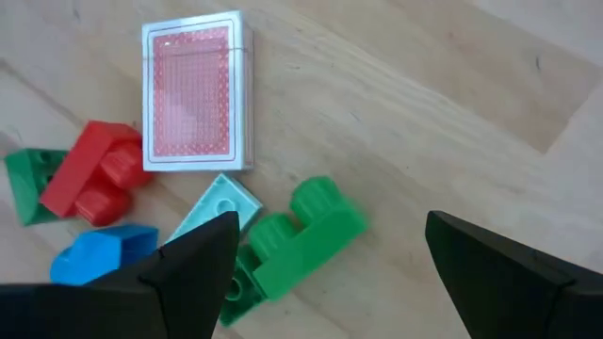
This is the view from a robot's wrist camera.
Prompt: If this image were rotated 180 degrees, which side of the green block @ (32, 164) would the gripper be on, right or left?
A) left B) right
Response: A

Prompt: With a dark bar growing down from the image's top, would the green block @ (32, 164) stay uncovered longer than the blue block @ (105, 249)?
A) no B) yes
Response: A

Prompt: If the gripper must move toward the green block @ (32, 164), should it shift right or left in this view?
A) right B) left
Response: B

